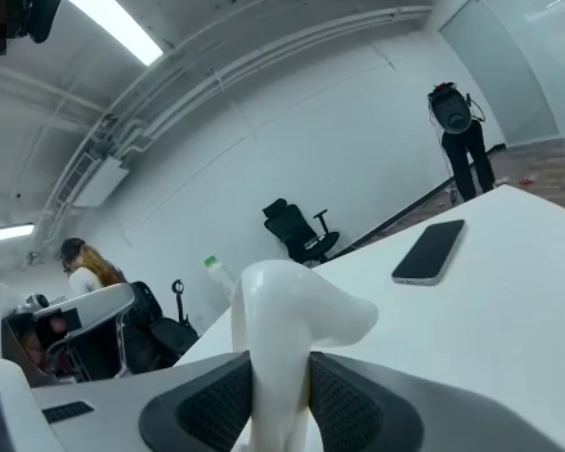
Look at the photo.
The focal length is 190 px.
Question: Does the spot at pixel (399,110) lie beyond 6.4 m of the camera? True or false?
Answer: false

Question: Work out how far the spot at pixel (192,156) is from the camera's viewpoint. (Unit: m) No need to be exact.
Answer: 2.6 m

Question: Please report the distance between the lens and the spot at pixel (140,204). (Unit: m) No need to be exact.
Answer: 2.6 m

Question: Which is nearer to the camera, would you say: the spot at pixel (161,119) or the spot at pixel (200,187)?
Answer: the spot at pixel (161,119)

